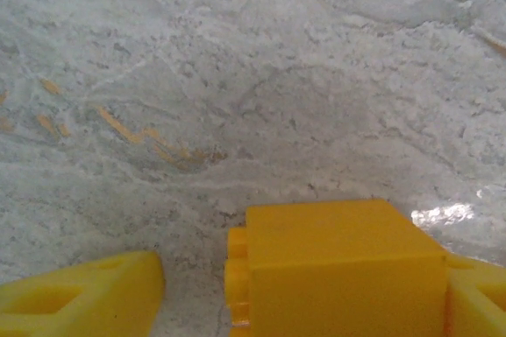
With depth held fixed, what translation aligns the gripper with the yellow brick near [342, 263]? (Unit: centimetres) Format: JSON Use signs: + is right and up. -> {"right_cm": 1.1, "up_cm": 2.3}
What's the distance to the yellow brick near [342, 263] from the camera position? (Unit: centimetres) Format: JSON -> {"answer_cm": 6.3}
